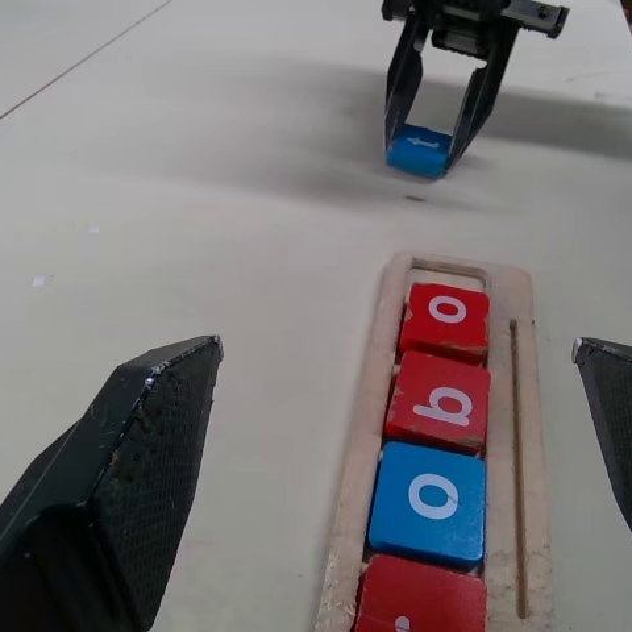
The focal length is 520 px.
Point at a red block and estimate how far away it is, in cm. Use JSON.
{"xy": [420, 602], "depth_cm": 12.7}
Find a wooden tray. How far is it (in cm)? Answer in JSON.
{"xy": [365, 436], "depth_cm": 16.4}
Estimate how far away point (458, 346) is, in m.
0.183
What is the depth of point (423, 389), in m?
0.170
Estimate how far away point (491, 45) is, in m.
0.260
